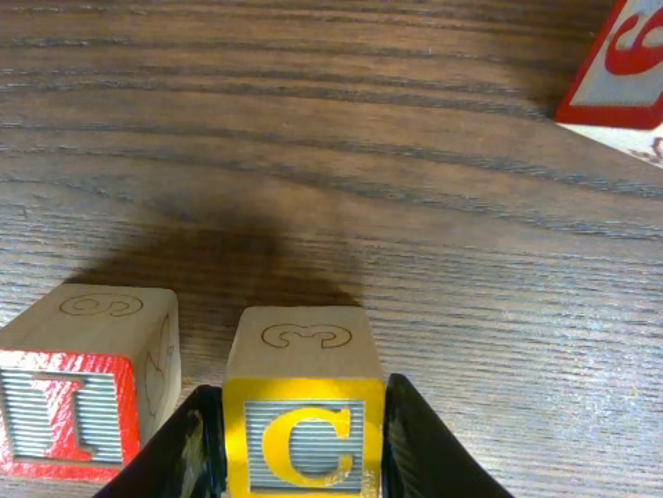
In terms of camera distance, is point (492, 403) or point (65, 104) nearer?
point (65, 104)

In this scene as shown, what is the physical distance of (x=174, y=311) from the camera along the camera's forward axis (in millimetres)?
104

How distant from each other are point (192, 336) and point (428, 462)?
6.4cm

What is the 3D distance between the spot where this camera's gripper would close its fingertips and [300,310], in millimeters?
23

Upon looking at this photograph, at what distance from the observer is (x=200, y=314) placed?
10.8 cm

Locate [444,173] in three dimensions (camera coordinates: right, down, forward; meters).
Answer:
(0.024, -0.016, 0.100)

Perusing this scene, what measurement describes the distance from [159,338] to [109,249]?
2.6cm

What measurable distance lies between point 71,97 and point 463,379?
4.46 inches

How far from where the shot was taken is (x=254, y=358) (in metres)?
0.087

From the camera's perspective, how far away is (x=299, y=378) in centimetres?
8.2

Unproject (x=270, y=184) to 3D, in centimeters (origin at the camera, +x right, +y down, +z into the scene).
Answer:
(-1.4, -1.4, 9.9)

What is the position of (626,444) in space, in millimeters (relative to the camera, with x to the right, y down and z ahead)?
(77, 52, 125)

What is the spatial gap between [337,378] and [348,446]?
0.014 metres

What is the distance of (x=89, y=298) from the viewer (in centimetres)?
9.8

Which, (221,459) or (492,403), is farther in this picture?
(492,403)

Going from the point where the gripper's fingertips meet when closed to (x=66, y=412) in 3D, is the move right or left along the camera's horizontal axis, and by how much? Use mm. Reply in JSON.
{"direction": "left", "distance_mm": 40}

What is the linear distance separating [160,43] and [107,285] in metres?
0.057

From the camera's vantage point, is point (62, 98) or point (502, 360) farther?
point (502, 360)

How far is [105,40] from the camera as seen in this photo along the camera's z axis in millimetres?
88

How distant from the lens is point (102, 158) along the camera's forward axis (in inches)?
3.75

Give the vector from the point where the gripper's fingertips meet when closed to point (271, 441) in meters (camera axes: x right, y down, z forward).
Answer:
(-0.001, 0.003, -0.010)

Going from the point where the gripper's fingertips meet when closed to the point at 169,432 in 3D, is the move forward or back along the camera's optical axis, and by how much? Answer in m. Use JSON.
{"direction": "back", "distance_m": 0.022}

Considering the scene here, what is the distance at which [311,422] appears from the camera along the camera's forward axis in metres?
0.084

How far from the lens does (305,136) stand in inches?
3.78

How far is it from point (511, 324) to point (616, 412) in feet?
0.129
